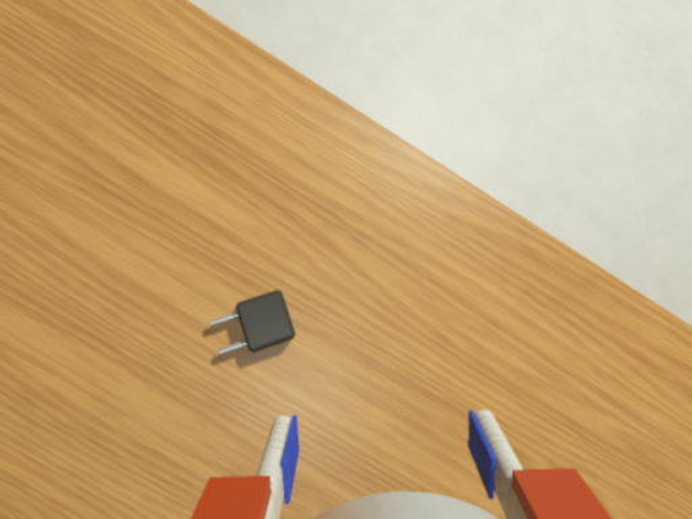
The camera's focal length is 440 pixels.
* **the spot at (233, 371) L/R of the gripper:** left
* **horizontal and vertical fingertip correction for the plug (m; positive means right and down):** (-0.070, -0.003)
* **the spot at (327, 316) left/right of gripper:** left
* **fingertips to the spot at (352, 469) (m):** 0.142
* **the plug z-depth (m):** 0.276
